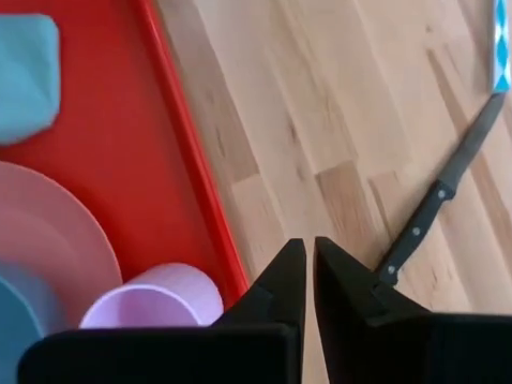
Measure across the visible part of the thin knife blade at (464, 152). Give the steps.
Physical size ~ 9.7 cm
Edges: (446, 185), (499, 93)
Size in pixels = sqrt((499 - 446)**2 + (185 - 93)**2) = 106 px
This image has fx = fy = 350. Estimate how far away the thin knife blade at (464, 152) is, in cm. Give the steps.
Distance = focal length * physical size / size in pixels = 350 * 9.7 / 106 = 32.0 cm
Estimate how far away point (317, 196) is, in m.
0.32
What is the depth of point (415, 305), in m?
0.06
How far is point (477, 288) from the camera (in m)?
0.31
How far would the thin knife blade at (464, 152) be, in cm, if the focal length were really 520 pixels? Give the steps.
Distance = focal length * physical size / size in pixels = 520 * 9.7 / 106 = 47.6 cm
